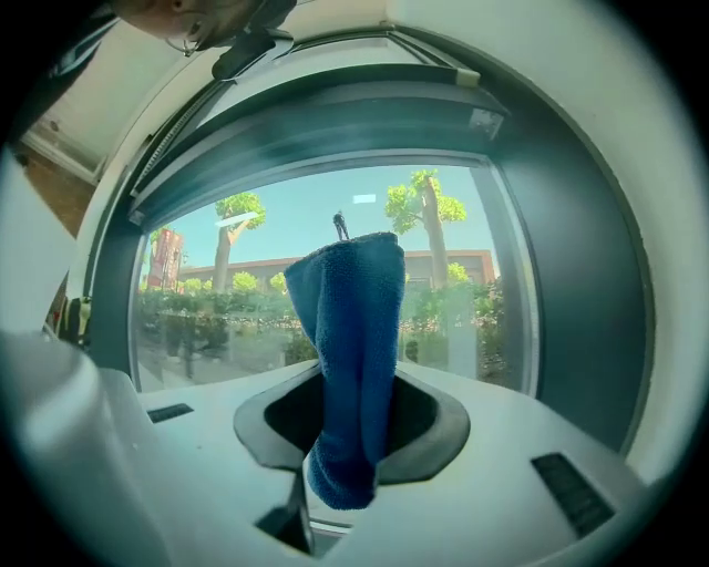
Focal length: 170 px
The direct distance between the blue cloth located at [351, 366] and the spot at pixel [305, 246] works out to 187 millimeters.
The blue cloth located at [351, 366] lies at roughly 72 millimeters from the camera.
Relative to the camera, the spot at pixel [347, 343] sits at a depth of 74 millimeters.
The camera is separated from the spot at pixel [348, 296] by 77 millimeters.
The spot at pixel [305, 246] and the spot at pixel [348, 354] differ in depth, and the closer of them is the spot at pixel [348, 354].
